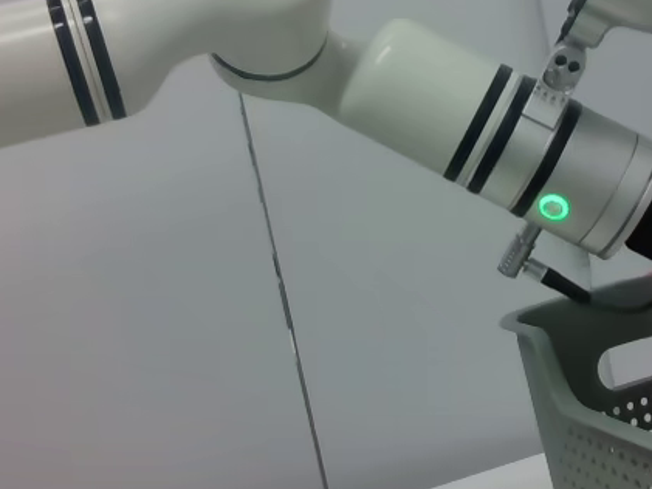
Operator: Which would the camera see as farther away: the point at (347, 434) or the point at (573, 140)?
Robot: The point at (347, 434) is the more distant one.
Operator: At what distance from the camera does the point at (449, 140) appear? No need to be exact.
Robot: Its depth is about 0.46 metres.
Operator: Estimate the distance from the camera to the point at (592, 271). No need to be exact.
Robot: Roughly 0.91 metres.
